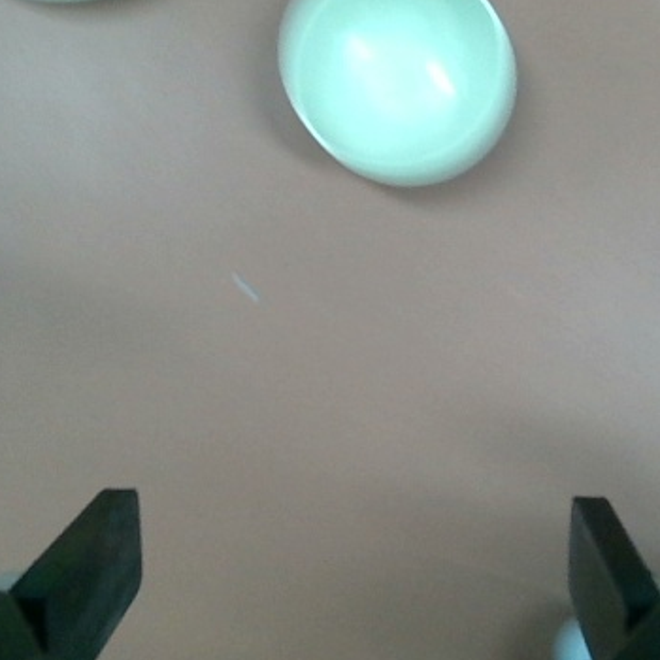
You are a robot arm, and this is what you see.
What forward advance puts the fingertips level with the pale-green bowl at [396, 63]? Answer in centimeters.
Roughly 33.1 centimeters.
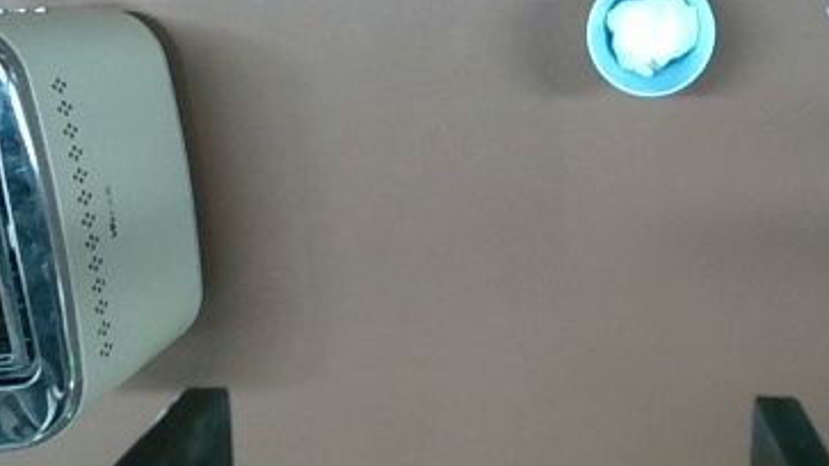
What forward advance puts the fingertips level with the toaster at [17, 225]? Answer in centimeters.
Roughly 31.8 centimeters.
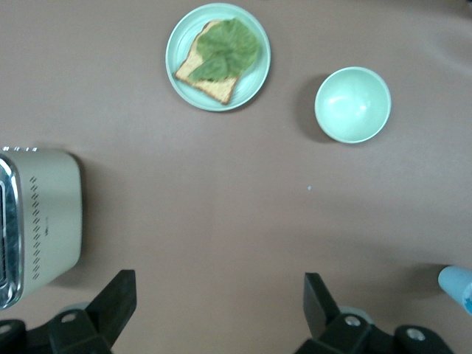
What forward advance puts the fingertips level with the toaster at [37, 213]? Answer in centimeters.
Roughly 29.6 centimeters.
